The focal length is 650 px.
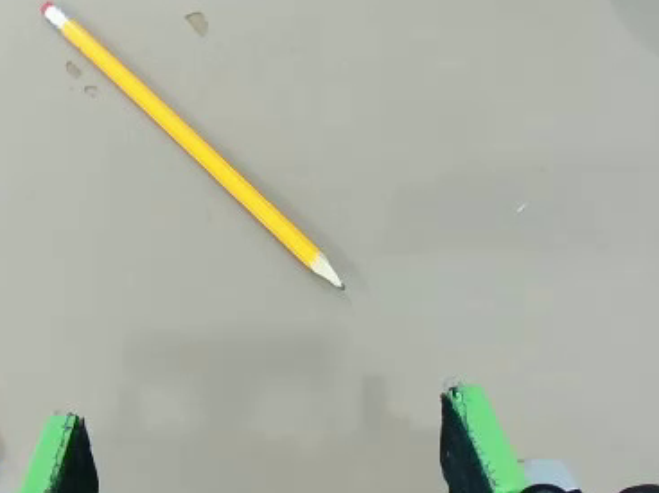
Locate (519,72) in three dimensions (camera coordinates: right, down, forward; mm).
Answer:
(116, -102, 370)

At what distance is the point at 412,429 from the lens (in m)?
0.36

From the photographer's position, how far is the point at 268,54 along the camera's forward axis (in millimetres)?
385

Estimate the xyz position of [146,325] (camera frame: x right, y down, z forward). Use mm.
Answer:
(-108, 48, 375)

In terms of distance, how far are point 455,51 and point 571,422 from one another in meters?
0.24

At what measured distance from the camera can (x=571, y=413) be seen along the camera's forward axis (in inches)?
14.94

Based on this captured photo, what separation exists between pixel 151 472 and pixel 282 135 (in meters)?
0.22

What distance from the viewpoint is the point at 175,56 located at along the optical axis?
0.39 meters

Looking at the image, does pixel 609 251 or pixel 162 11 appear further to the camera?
pixel 162 11

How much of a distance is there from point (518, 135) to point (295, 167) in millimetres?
133

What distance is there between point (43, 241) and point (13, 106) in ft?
0.33

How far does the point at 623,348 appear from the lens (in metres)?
0.38

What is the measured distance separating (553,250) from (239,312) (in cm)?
18.6

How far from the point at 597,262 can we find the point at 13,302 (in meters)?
0.36

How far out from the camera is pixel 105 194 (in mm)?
385

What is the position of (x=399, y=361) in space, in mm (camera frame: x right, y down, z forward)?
(40, 65, 364)

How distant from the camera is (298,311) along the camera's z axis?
37.1 cm

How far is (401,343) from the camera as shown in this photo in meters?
0.36

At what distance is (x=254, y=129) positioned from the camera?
38.1 cm
